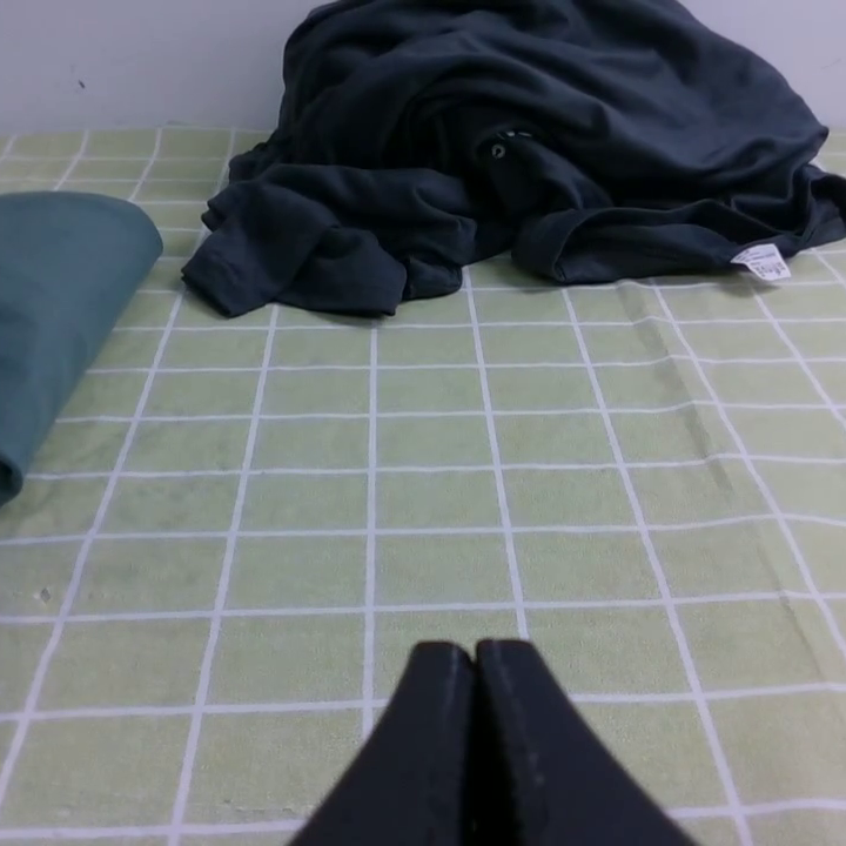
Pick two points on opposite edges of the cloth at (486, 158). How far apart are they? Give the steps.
Physical size ≈ 31.1 cm
Opposite edges: (236, 158), (812, 158)
Size in pixels = 812 - 236 = 576 px
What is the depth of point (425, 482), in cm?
37.4
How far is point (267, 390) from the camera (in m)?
0.42
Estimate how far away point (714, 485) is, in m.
0.37
